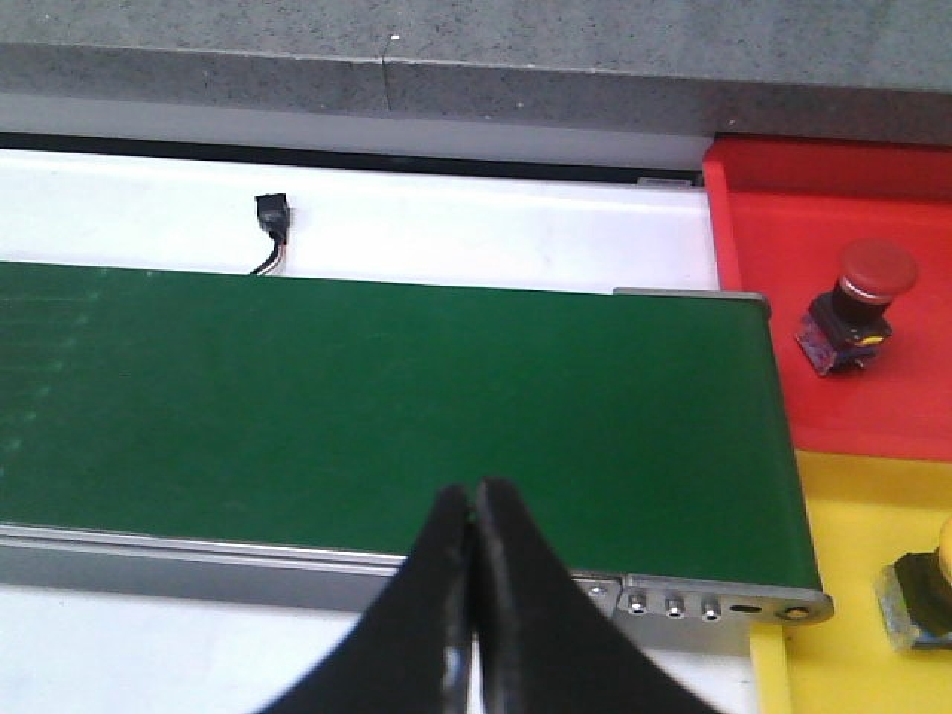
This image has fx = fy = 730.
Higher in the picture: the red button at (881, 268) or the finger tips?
The red button at (881, 268).
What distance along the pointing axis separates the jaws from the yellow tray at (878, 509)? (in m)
About 0.222 m.
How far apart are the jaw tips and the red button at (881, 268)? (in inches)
About 13.2 in.
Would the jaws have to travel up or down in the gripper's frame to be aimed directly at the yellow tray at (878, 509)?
Down.
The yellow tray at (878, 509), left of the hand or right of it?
Right.
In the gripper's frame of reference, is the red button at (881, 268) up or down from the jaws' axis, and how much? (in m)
0.026 m down.
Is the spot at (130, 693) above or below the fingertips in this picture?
Below.
